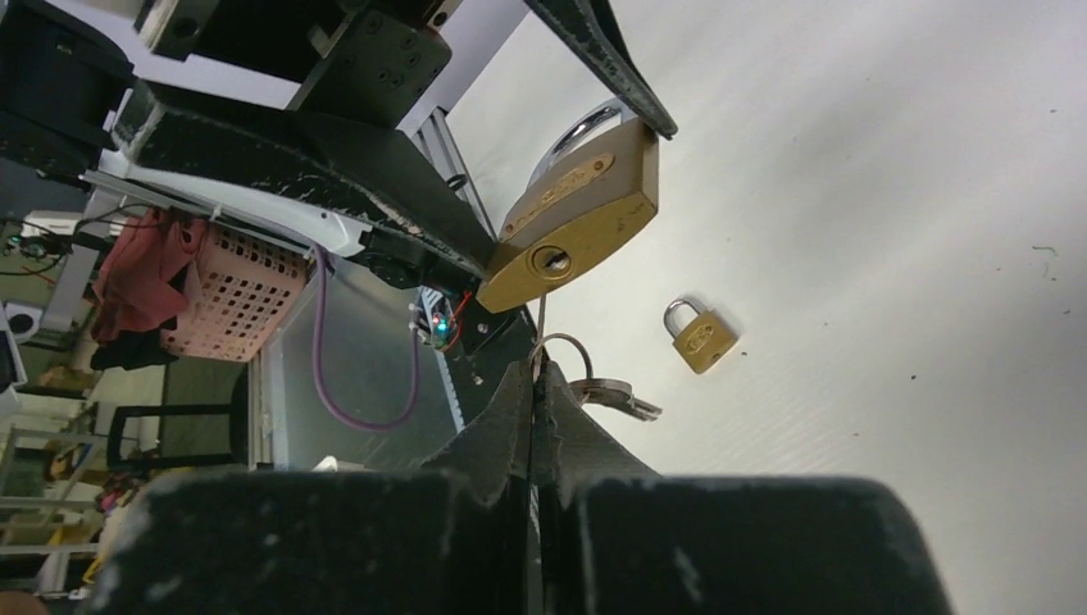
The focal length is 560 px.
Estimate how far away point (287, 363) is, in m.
0.894
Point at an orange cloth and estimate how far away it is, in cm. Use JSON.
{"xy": [157, 246], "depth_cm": 78.4}
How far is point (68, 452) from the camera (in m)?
3.578
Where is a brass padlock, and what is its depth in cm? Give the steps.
Position in the image: (704, 340)
Edge pixels: (677, 350), (714, 313)
Size in pixels = sqrt((714 - 677)**2 + (350 - 313)**2) = 52 px
True size ~ 3.8 cm
Depth = focal length * true size / size in pixels = 560 * 3.8 / 52 = 40.9 cm
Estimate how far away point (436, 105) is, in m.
0.800
